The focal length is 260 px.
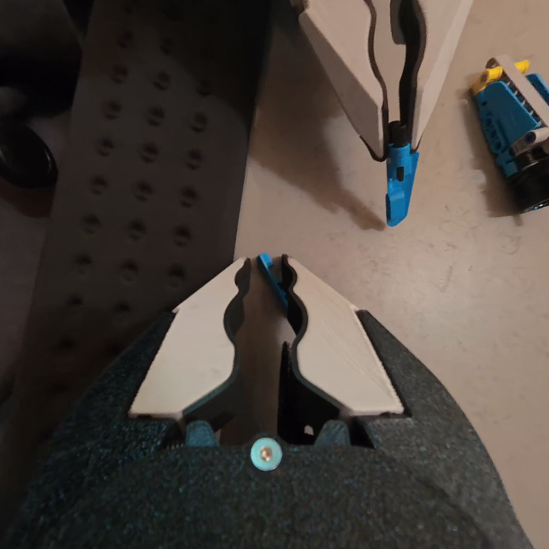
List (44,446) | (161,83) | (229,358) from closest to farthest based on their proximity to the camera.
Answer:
(229,358) → (44,446) → (161,83)

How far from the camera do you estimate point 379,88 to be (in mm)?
109

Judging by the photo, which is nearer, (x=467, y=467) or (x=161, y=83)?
(x=467, y=467)

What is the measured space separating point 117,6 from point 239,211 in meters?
0.134

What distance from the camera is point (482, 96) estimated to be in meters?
0.167

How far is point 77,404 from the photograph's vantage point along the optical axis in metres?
0.062

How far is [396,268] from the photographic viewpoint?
15.9 centimetres

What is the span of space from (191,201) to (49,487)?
122 millimetres

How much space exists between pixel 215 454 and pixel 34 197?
0.199 meters

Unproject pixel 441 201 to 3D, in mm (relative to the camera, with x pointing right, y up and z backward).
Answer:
(102, 45, -165)

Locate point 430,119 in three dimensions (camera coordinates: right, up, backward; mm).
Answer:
(98, 98, -173)

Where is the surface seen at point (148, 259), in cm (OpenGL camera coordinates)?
(-6.5, 0.7, -13.5)

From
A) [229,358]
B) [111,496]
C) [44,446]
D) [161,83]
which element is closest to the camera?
[111,496]

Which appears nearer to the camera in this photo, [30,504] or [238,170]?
[30,504]

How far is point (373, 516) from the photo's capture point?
0.138ft

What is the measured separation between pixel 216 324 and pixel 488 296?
0.531 ft

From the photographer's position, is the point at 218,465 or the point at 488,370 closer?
the point at 218,465

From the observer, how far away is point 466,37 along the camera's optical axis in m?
0.181

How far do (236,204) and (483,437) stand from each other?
19.3 cm

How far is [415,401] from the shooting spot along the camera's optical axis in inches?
2.54

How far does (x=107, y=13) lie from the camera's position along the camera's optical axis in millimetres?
154

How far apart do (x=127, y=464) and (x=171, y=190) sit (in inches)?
4.93

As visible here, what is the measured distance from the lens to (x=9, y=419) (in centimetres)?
12.2
